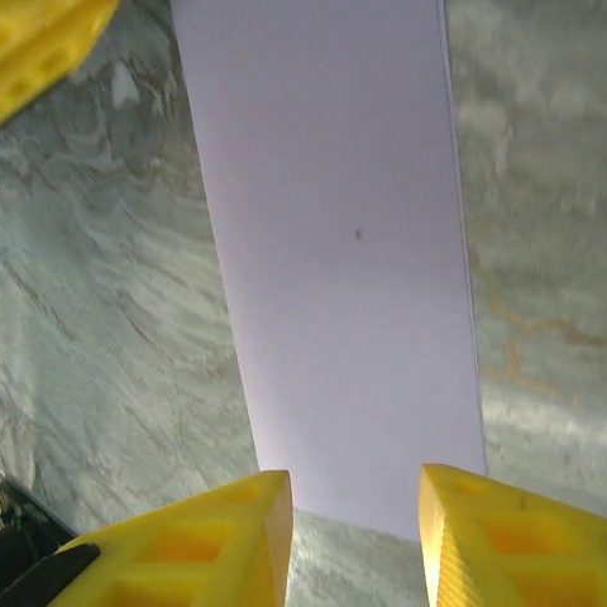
**Question:** how far left right up down to get on the lilac paper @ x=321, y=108
Roughly is fine.
**Answer:** left: 1 cm / up: 6 cm

**Question:** What forward distance along the approach axis separates the fingertips from the lilac paper? Roughly is fine.
**Answer:** 9 cm

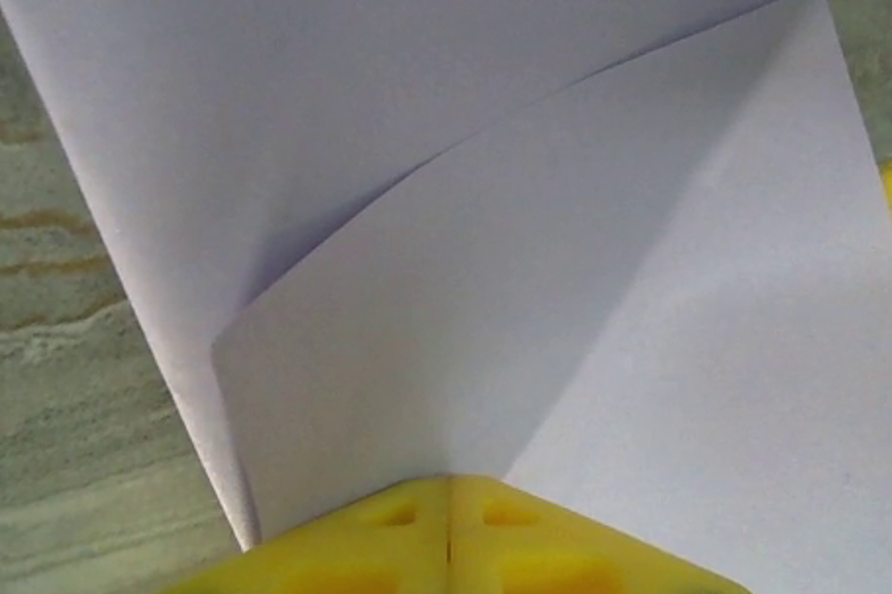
**Question:** What forward distance along the approach axis separates the fingertips from the paper @ x=632, y=308? Roughly is fine.
**Answer:** 2 cm

